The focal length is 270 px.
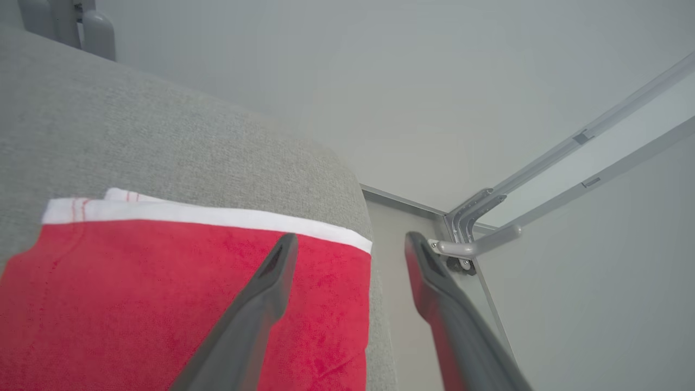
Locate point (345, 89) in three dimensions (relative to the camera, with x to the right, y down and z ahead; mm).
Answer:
(-6, -245, 511)

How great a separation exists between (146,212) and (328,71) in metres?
0.43

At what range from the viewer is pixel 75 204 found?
136 millimetres

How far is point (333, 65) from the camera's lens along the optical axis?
1.543 ft

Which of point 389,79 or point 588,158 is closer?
point 389,79

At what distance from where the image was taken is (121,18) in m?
0.38

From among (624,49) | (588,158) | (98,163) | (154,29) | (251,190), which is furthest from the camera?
(588,158)

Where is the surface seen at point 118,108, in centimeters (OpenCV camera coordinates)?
(-16.5, -7.8, 18.6)

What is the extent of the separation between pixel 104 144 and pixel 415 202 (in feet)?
2.52

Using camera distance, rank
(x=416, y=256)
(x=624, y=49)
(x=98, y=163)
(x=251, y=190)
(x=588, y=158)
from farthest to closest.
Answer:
(x=588, y=158), (x=624, y=49), (x=251, y=190), (x=98, y=163), (x=416, y=256)

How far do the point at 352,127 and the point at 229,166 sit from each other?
42.0 cm

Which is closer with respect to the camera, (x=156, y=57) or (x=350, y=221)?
(x=350, y=221)

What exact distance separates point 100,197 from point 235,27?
38.8cm

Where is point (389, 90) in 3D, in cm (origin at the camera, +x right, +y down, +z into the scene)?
(8.0, -24.8, 51.8)

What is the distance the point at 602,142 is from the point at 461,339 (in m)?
0.88

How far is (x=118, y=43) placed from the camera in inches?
16.04

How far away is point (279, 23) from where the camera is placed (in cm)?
40.8

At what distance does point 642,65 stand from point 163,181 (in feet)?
2.77

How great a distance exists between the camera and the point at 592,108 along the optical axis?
0.59 m

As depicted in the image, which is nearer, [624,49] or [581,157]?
[624,49]

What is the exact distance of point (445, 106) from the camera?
55.8 cm

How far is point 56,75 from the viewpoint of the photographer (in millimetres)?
176

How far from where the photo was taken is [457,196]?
837 mm
